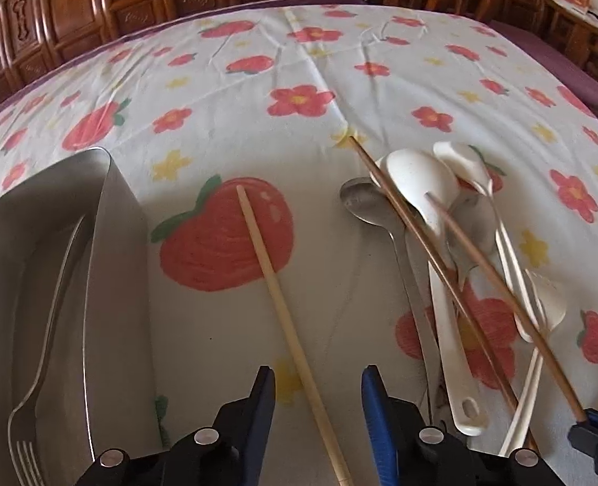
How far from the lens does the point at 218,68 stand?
303 mm

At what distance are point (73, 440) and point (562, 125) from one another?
1.639ft

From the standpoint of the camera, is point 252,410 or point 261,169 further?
point 261,169

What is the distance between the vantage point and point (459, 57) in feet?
1.075

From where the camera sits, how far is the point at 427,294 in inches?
5.96

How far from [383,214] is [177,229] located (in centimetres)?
11.7

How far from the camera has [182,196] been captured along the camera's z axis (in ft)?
0.642

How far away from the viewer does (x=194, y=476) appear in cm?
5.5

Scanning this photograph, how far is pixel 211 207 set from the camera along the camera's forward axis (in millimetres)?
189

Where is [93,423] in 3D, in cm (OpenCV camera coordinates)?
(-6.7, 5.3, 7.4)

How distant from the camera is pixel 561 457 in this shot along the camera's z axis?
9.5cm

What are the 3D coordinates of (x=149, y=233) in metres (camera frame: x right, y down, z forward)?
(-0.091, -0.009, 0.182)

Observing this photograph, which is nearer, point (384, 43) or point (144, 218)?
point (144, 218)

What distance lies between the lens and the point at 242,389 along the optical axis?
0.130 meters

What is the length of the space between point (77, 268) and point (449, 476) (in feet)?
0.701

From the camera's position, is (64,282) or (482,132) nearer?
(64,282)

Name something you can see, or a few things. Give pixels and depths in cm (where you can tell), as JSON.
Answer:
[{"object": "metal spoon", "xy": [372, 211], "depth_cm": 17.1}, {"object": "metal tray", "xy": [121, 263], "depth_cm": 13.4}, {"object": "white ladle", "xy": [419, 176], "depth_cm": 16.5}, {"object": "fork", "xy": [25, 421]}, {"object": "worktop", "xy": [346, 85], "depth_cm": 26.6}, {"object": "pale chopstick", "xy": [294, 341], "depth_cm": 14.1}]

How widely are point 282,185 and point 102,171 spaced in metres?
0.109
